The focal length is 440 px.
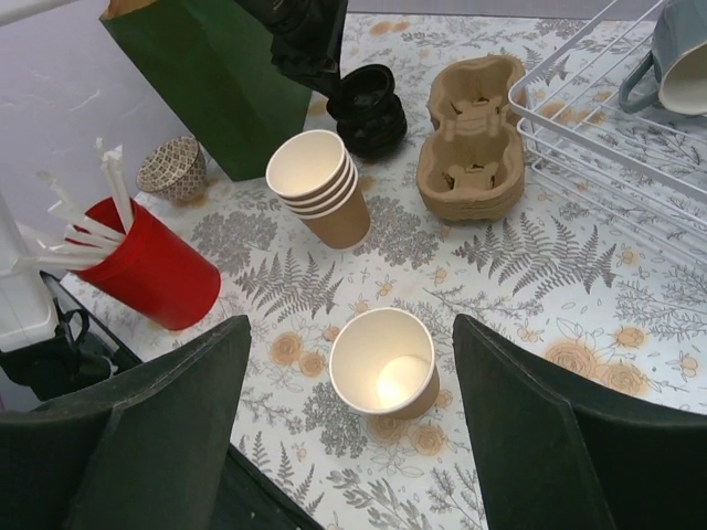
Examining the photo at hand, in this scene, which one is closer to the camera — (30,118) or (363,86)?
(363,86)

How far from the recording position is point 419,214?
1.713 ft

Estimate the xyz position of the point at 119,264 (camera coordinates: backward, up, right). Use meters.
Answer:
(-0.451, 0.006, -0.245)

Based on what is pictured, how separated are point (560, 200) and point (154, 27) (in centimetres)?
47.3

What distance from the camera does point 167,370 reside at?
3.67 inches

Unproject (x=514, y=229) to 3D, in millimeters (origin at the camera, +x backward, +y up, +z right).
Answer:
(-467, 44, 173)

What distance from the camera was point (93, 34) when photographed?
0.671 metres

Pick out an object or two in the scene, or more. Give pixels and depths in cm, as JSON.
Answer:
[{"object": "green bag", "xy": [210, 77], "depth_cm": 51.1}]

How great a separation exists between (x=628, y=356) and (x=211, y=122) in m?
0.541

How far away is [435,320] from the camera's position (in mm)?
447

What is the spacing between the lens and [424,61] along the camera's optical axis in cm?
66.9

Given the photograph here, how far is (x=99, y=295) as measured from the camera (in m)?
0.665

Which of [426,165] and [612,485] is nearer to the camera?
[612,485]

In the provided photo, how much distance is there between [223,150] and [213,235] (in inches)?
4.85

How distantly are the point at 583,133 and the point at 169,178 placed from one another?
56.9 centimetres

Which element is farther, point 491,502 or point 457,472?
point 457,472

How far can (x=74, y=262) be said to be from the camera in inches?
17.05

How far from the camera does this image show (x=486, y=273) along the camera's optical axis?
1.486 ft
